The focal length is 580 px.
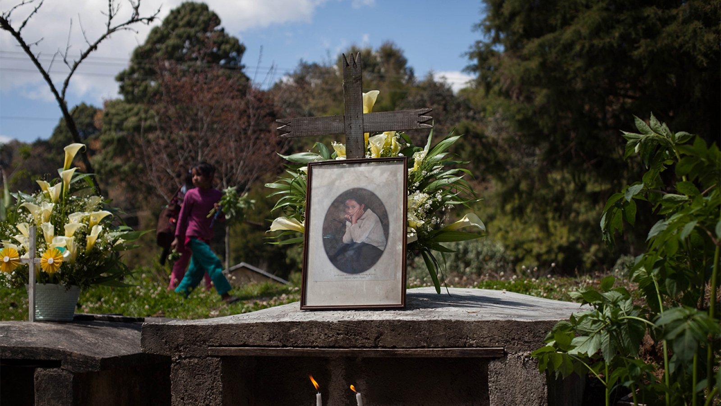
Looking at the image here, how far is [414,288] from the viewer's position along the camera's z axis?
4.66m

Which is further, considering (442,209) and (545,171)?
(545,171)

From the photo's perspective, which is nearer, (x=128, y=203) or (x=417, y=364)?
(x=417, y=364)

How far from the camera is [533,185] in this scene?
11.9m

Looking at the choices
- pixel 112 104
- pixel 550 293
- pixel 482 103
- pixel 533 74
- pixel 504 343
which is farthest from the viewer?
pixel 112 104

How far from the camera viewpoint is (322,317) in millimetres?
2594

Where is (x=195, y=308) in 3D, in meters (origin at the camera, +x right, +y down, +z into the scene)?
(-1.81, 1.16, 6.43)

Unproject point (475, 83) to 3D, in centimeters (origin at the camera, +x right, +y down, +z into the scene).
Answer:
(265, -276, 1350)

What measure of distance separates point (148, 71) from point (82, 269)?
2319 cm

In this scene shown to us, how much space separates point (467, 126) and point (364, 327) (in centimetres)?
986

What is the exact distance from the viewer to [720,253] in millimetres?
1834

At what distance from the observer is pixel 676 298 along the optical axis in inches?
79.5

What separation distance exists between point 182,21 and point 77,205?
914 inches

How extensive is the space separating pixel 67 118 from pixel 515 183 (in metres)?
8.34

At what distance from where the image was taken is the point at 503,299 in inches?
137

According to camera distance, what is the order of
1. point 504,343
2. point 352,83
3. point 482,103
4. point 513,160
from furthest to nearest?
point 482,103 → point 513,160 → point 352,83 → point 504,343

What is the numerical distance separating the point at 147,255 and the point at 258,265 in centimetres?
484

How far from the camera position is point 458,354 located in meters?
2.43

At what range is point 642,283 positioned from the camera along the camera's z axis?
2.04 m

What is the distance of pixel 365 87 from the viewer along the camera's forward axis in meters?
26.1

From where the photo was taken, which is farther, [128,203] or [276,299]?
[128,203]

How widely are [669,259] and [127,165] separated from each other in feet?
80.7

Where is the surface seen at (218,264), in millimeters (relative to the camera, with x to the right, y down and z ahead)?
(-1646, 715, 6781)
